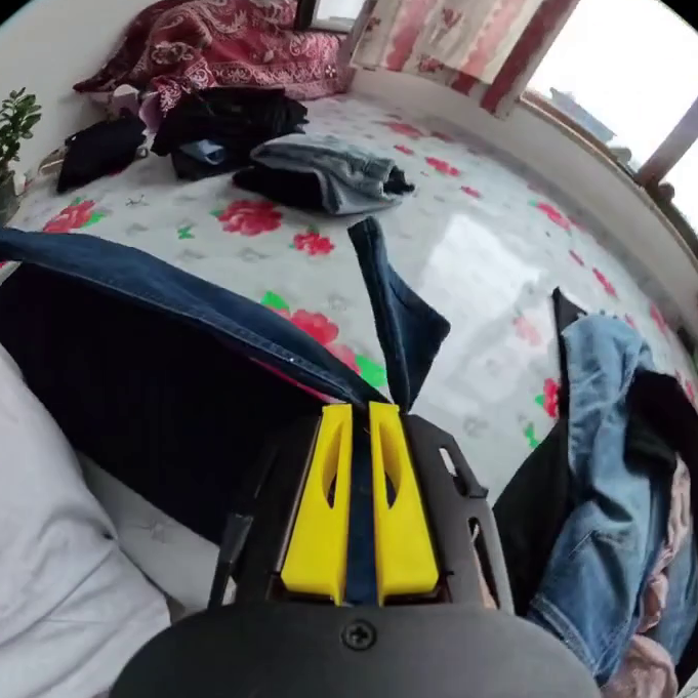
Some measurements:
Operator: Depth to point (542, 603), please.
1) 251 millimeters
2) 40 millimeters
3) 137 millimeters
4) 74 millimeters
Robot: 1) 251 millimeters
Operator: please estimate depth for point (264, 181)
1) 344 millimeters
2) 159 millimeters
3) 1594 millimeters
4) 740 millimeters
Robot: 4) 740 millimeters
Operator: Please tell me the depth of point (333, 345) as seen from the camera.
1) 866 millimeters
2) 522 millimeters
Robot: 2) 522 millimeters
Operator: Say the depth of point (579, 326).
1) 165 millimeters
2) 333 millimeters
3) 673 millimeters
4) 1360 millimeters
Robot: 3) 673 millimeters
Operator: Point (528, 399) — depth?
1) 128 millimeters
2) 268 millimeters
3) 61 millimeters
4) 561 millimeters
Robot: 4) 561 millimeters
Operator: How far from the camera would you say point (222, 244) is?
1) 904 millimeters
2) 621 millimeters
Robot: 2) 621 millimeters
